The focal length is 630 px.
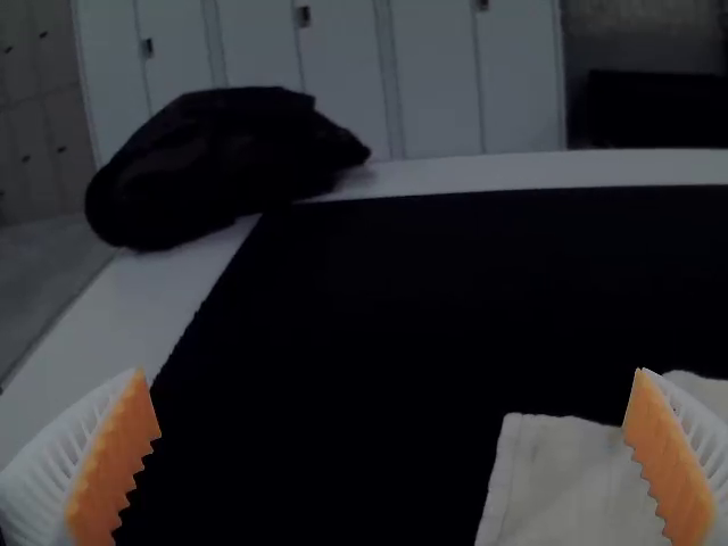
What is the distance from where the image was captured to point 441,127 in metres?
3.41

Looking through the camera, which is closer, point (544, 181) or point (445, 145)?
point (544, 181)

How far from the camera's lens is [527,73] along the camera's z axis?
10.618 ft

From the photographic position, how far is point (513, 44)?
3162 mm

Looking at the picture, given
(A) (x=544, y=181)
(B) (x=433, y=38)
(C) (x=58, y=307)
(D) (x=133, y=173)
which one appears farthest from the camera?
(B) (x=433, y=38)

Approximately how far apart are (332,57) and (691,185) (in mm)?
2730

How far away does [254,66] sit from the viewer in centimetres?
324.1

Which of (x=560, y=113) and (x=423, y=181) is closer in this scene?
(x=423, y=181)

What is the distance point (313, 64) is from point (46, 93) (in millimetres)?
1841

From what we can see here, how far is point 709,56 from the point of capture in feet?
11.25

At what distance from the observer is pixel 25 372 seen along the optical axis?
543 mm

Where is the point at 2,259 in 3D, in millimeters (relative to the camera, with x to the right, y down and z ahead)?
(-2468, -153, 3175)

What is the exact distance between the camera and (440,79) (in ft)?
10.74

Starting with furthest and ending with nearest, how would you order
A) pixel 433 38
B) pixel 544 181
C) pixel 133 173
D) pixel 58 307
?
pixel 433 38 → pixel 58 307 → pixel 544 181 → pixel 133 173

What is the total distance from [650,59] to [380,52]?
5.757 feet

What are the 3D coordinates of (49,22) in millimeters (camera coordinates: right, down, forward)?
(-2239, -1689, 3071)

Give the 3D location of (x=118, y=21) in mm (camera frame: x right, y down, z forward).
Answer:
(-1661, -1573, 3078)

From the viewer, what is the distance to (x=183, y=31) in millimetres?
3128

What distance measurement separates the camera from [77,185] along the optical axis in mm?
3623

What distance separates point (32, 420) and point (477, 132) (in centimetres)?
320.2

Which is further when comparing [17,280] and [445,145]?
[445,145]

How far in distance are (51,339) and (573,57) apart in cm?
359.3

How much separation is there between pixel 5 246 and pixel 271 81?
2.12 meters
